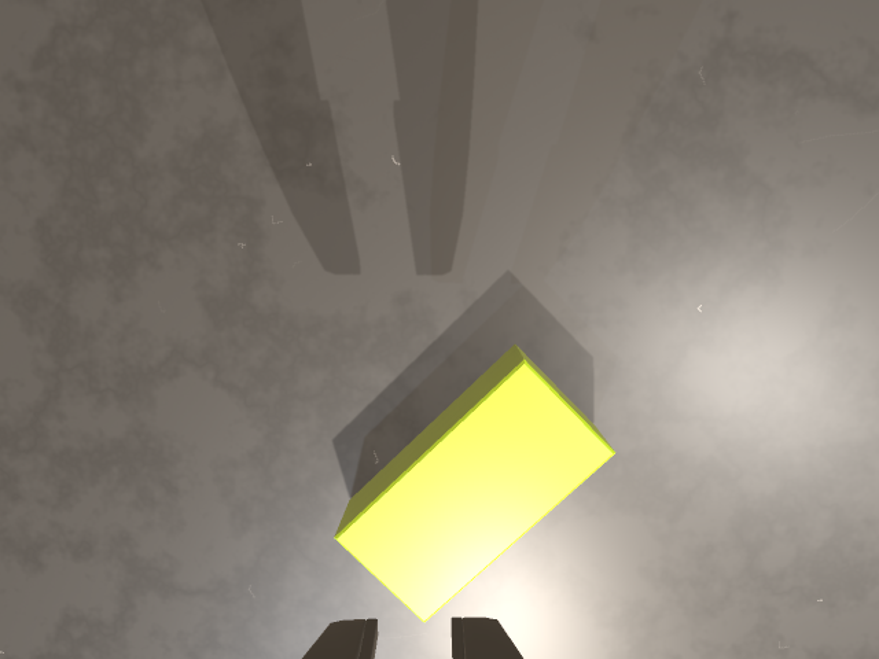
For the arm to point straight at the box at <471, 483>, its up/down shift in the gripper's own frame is 1.0 centimeters up.
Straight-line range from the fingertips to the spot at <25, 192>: 17.6 centimeters.
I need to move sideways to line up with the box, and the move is 1.4 centimeters to the right.
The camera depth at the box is 16.7 centimeters.
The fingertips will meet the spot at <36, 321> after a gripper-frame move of 12.7 centimeters to the left, 5.3 centimeters up and 8.0 centimeters forward.
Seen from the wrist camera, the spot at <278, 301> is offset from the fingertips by 4.7 centimeters to the left.
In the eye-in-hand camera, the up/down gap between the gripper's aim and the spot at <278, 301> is 6.0 centimeters up.
